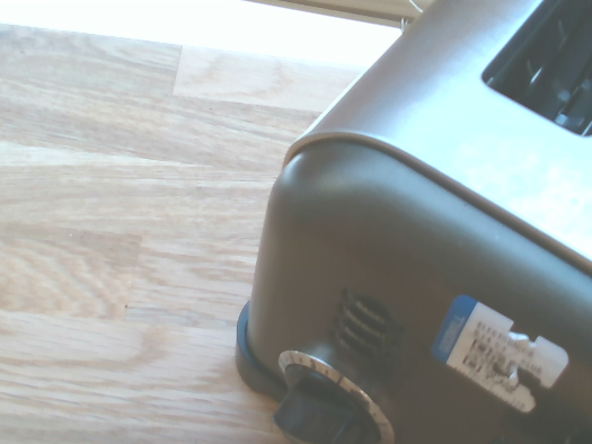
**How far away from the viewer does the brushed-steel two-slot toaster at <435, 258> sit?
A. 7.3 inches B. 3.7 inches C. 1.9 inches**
A

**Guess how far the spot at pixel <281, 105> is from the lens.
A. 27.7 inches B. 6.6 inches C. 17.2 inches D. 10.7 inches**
C

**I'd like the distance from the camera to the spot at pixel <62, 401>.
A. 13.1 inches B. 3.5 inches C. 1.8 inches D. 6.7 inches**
A

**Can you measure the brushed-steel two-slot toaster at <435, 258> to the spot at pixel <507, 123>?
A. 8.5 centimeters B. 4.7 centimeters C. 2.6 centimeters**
B

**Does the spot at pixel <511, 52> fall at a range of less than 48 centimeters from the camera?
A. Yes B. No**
A

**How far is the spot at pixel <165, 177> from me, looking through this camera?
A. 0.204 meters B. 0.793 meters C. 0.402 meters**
C

